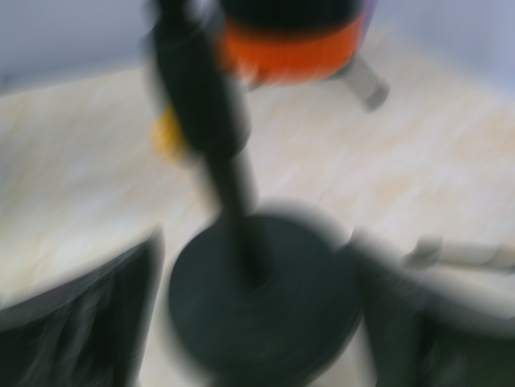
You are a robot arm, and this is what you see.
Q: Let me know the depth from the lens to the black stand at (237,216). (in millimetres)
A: From the viewpoint of this photo, the black stand at (237,216) is 143 mm away.
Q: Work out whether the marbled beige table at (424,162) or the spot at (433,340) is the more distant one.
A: Checking the marbled beige table at (424,162) against the spot at (433,340), the farther from the camera turns out to be the marbled beige table at (424,162).
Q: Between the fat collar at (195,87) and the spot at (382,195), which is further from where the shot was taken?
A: In this photo, of the spot at (382,195) and the fat collar at (195,87), the more distant one is the spot at (382,195).
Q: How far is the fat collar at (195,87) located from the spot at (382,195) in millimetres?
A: The fat collar at (195,87) and the spot at (382,195) sit about 328 mm from each other.
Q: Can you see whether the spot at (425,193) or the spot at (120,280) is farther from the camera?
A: Of the pair the spot at (425,193) and the spot at (120,280), the one farther out is the spot at (425,193).
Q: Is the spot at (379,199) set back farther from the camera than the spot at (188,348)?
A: Yep.
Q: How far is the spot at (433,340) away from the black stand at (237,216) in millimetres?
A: Going straight from the spot at (433,340) to the black stand at (237,216) covers 84 mm.
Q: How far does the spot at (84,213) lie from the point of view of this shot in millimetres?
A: Relative to the camera, the spot at (84,213) sits at a depth of 377 mm.
